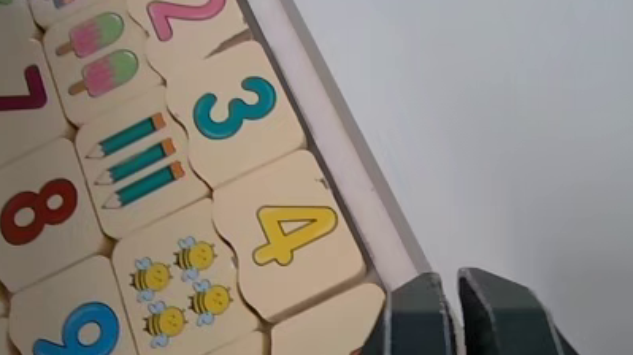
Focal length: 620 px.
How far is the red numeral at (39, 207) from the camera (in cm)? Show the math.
Actual size ≈ 2.2 cm
Edges: (1, 231), (75, 187)
Apparent size = √((75 − 1)² + (231 − 187)²) = 86 px
Distance = focal length × actual size ÷ apparent size = 620 × 2.2 ÷ 86 = 15.9 cm
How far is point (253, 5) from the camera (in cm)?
16.4
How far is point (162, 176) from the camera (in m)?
0.152
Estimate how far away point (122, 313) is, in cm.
14.2
